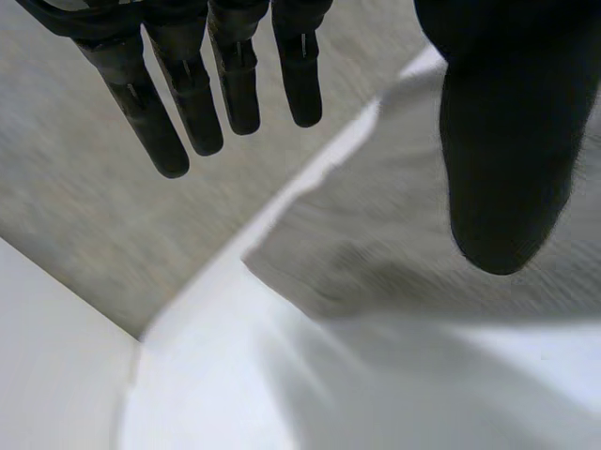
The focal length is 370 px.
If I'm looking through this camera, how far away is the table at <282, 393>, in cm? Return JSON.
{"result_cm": 22.9}

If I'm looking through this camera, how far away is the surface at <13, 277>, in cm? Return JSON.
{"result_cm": 44.7}

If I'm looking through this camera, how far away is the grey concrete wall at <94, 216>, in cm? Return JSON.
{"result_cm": 54.3}

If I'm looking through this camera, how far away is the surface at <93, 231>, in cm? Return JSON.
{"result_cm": 54.6}

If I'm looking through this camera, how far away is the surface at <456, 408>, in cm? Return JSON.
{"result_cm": 14.9}

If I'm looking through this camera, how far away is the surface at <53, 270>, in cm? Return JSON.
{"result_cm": 53.5}

